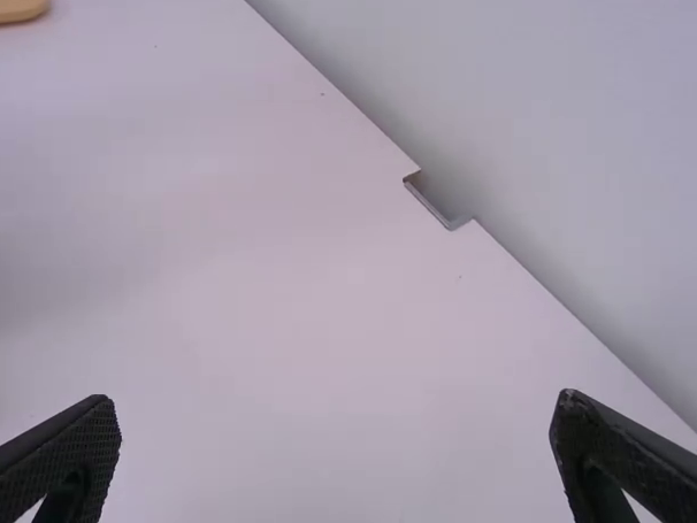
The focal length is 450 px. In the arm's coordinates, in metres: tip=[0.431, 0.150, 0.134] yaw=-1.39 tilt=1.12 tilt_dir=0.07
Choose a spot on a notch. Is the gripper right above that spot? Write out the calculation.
Notch: pixel (435, 205)
Where the gripper would land: (260, 521)
Error right in the image ~ 0.138 m
Error up in the image ~ 0.256 m
Image right, in the arm's axes = (cos(yaw), sin(yaw)) = (cos(-1.39), sin(-1.39)) = (0.180, -0.984)
Image up, in the arm's axes = (-sin(yaw), cos(yaw)) = (0.984, 0.180)
Move = error right * image right + error up * image up = 0.138 * (0.180, -0.984) + 0.256 * (0.984, 0.180) = (0.277, -0.090) m
Goal = tip + move = (0.431, 0.150) + (0.277, -0.090) = (0.708, 0.060) m
Length of the move = sqrt(0.277**2 + (-0.090)**2) = 0.291 m
Lined up (within 0.02 m)? 0.291 >= 0.02, so no
